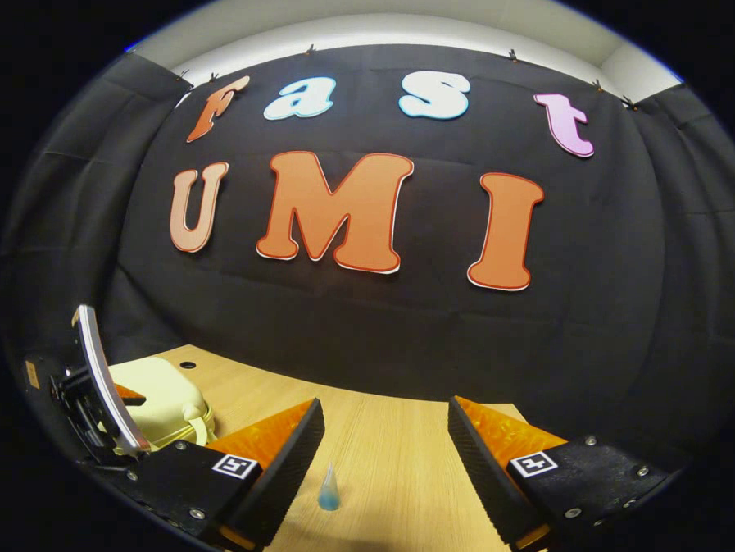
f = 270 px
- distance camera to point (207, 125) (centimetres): 65.1
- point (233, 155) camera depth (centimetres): 62.8
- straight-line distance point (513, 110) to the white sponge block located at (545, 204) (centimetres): not in frame
